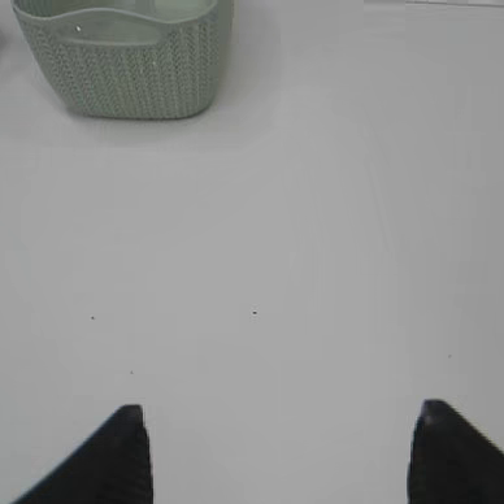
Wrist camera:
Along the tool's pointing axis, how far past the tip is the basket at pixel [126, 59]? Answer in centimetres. approx. 38.7 cm
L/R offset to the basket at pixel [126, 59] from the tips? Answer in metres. left 0.100 m
